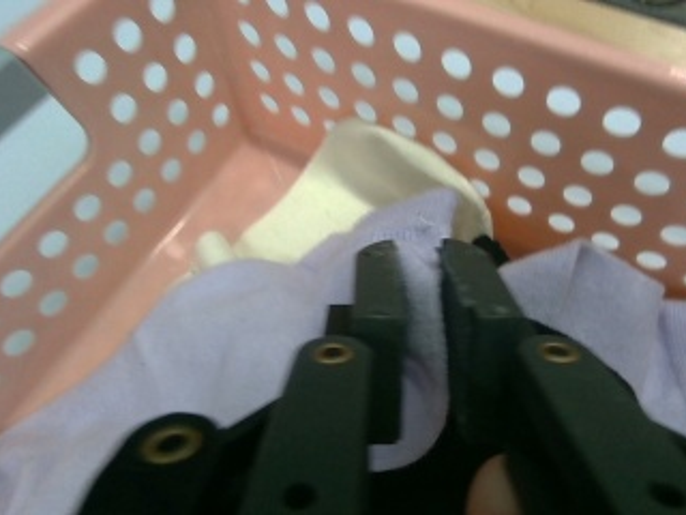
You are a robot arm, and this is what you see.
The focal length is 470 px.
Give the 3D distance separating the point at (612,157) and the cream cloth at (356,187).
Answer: Straight line: 8.5 cm.
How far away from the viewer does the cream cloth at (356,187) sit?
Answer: Roughly 17.1 cm from the viewpoint.
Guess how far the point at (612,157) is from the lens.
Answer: Somewhere near 11.8 cm.
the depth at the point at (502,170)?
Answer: Roughly 14.4 cm from the viewpoint.
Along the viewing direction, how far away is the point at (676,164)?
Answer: The camera is 10.9 cm from the point at (676,164).
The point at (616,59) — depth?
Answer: About 10.0 cm from the camera.
